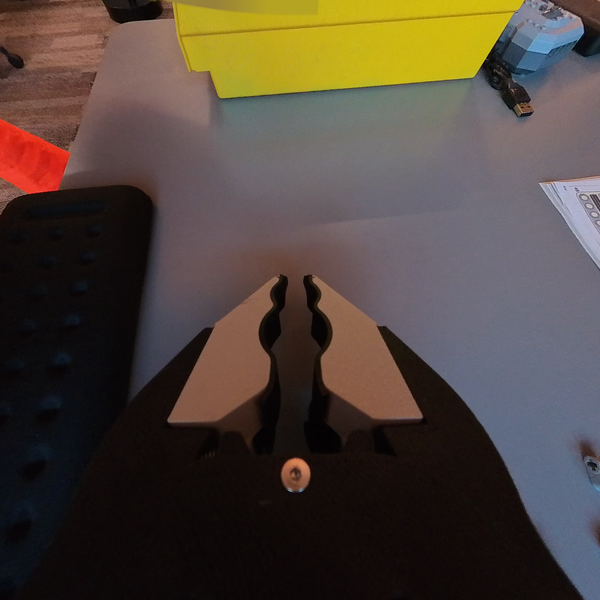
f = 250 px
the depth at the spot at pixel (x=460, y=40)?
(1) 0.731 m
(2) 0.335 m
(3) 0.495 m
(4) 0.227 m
(4) 0.227 m

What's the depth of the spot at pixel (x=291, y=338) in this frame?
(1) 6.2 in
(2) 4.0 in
(1) 6.2 in

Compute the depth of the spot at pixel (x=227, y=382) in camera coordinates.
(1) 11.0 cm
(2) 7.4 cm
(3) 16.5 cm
(2) 7.4 cm

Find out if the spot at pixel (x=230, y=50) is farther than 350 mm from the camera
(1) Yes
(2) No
(2) No

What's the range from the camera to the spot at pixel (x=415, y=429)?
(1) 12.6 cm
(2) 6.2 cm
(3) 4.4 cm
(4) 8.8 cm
(2) 6.2 cm

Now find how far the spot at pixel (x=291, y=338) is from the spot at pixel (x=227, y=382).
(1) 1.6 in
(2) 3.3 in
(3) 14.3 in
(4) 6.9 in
(2) 3.3 in

